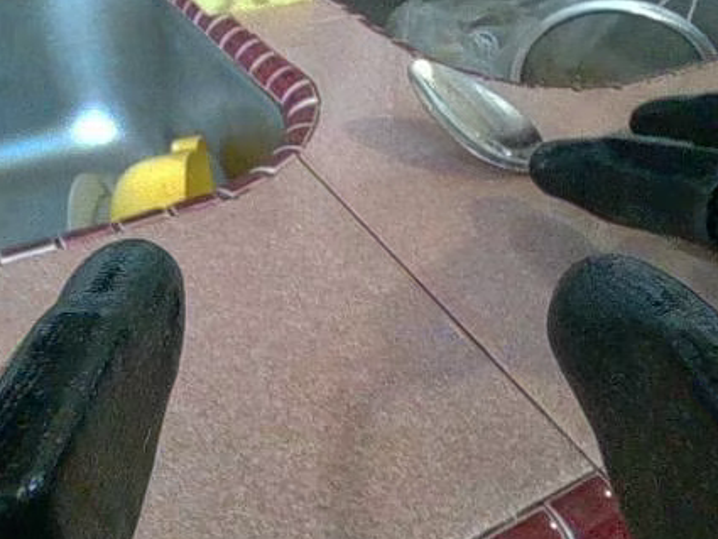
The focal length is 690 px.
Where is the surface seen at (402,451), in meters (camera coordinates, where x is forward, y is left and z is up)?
(0.170, -0.010, -0.044)

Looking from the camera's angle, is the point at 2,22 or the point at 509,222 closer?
the point at 509,222

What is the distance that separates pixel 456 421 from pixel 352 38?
0.248 m

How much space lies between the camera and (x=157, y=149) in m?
0.500

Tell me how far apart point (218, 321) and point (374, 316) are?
0.150ft

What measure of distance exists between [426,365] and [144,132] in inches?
15.13

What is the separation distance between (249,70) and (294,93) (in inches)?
1.76

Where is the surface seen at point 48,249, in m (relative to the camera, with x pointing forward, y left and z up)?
(0.217, 0.101, 0.007)

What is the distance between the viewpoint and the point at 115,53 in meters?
0.476

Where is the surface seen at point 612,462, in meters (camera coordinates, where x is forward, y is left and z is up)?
(0.092, -0.033, -0.025)

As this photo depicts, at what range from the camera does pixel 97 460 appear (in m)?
0.069

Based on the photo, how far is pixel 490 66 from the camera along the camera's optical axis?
1.873 ft

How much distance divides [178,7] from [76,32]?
0.352 ft

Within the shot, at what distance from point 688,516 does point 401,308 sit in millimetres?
136

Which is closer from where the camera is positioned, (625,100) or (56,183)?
(625,100)

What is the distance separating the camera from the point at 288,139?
284mm

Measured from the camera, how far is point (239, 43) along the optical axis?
1.182 ft

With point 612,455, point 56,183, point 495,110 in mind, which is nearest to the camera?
point 612,455

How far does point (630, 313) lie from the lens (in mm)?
87

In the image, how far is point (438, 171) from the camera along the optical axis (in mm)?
265

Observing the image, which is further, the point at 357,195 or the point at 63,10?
the point at 63,10

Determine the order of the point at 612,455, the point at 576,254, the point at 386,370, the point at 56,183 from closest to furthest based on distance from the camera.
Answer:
1. the point at 612,455
2. the point at 386,370
3. the point at 576,254
4. the point at 56,183

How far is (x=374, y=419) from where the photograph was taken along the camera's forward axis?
177mm
